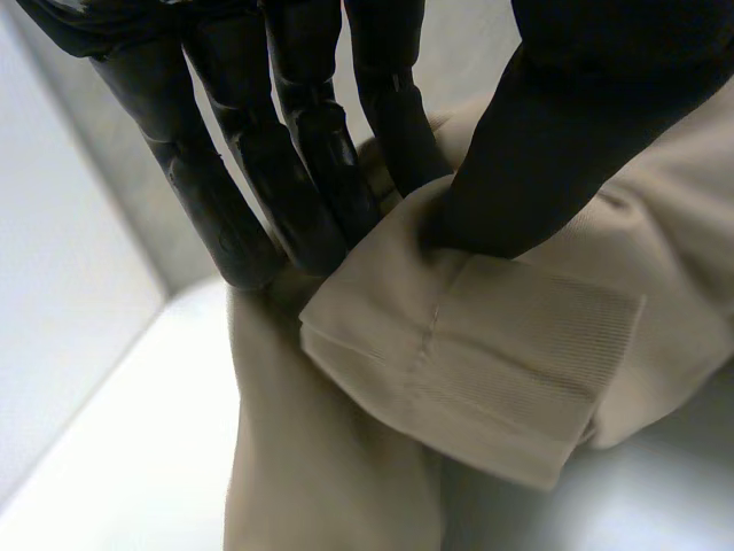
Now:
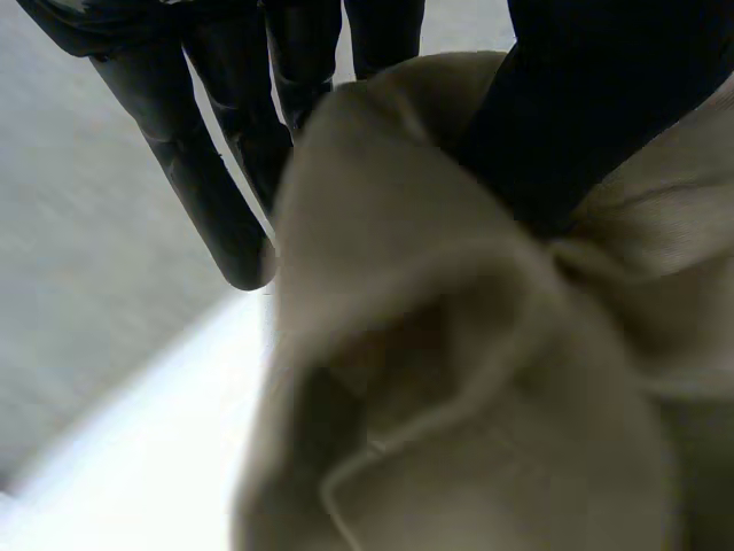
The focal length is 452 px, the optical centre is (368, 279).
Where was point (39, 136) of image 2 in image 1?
out of view
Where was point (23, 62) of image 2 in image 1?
out of view
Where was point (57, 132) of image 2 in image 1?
out of view
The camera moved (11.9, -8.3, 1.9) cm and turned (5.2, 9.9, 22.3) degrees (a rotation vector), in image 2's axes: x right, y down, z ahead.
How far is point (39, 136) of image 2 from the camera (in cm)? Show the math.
Same point in image 1: out of view, so can't triangulate
Estimated depth ~ 52.0 cm
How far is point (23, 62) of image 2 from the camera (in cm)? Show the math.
Same point in image 1: out of view, so can't triangulate
Estimated depth ~ 49.9 cm
